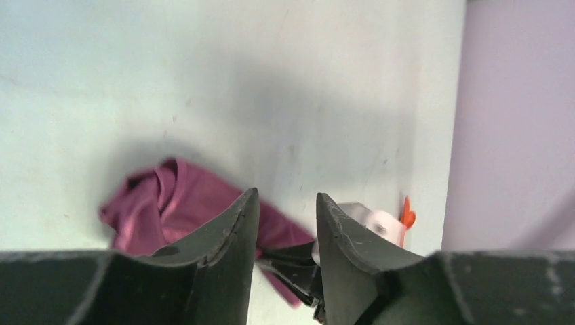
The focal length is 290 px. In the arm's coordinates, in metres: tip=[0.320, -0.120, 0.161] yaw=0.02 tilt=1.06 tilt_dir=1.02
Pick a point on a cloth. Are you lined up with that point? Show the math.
Cloth: pixel (172, 196)
Where the gripper would land, going straight down: (175, 178)
Offset right in the image ~ -0.003 m
Offset up in the image ~ -0.016 m
Image right, in the arm's axes = (cos(yaw), sin(yaw)) = (cos(0.02), sin(0.02)) = (1.000, 0.020)
Image up, in the arm's axes = (-sin(yaw), cos(yaw)) = (-0.020, 1.000)
Move = offset right * image right + offset up * image up = -0.003 * (1.000, 0.020) + (-0.016) * (-0.020, 1.000) = (-0.003, -0.016) m
New position = tip + move = (0.320, -0.120) + (-0.003, -0.016) = (0.317, -0.136) m
Distance to move = sqrt((-0.003)**2 + (-0.016)**2) = 0.016 m
Lined up (within 0.02 m)? 0.016 < 0.02, so yes
